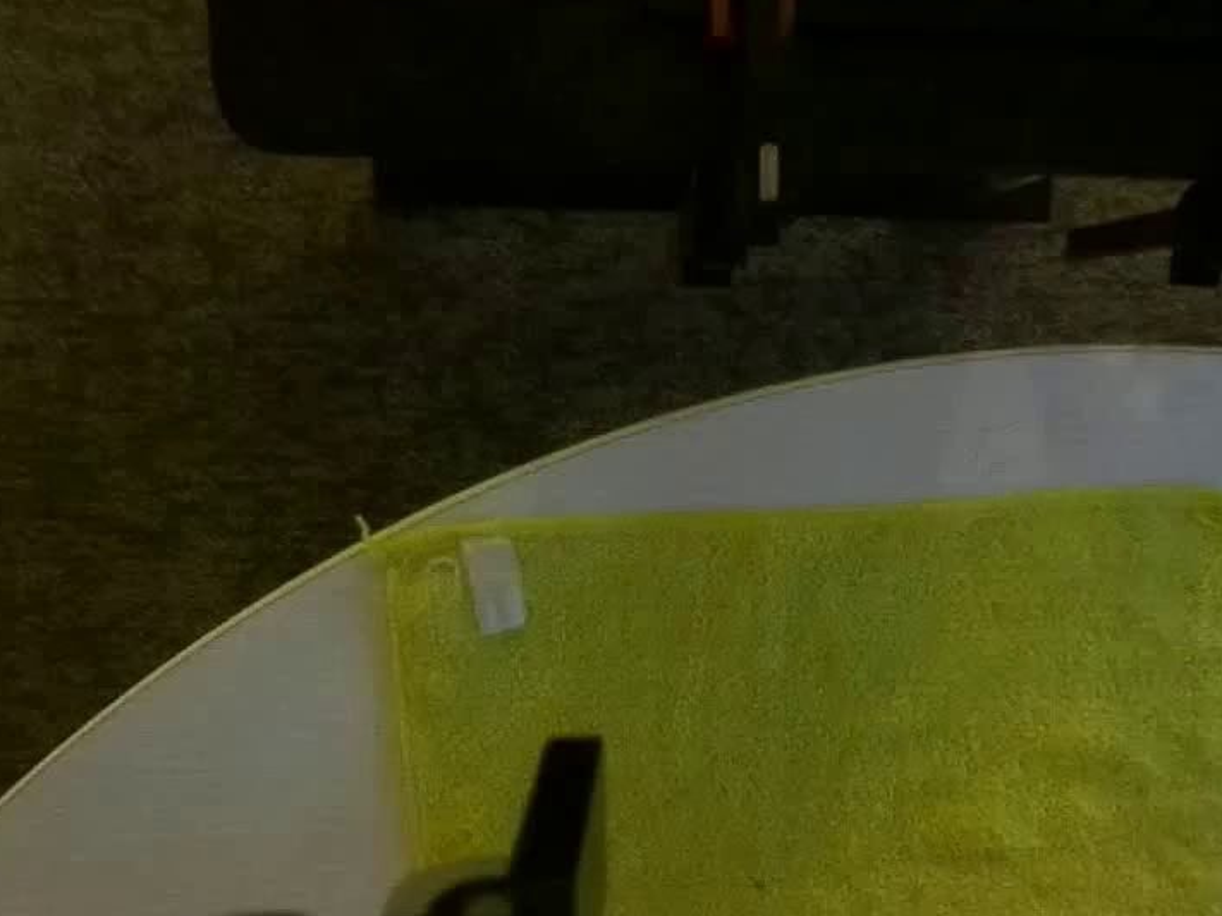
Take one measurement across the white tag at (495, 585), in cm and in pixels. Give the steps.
True size ≈ 3.7 cm
Edge pixels: (484, 540), (506, 629)
Size in pixels = sqrt((506 - 484)^2 + (629 - 540)^2) = 92 px
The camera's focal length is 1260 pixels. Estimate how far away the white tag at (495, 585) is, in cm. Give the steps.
Depth = focal length * true size / size in pixels = 1260 * 3.7 / 92 = 50.7 cm
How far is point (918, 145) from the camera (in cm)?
48.7
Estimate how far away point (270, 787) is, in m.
0.51
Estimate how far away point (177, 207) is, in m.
1.15
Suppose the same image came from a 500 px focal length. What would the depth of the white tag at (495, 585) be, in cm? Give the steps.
Depth = focal length * true size / size in pixels = 500 * 3.7 / 92 = 20.1 cm
